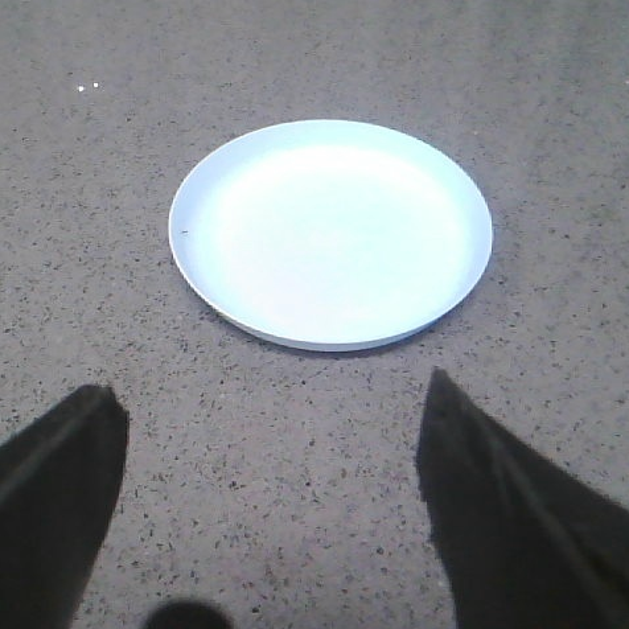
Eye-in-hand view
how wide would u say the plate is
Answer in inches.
7.1 inches.
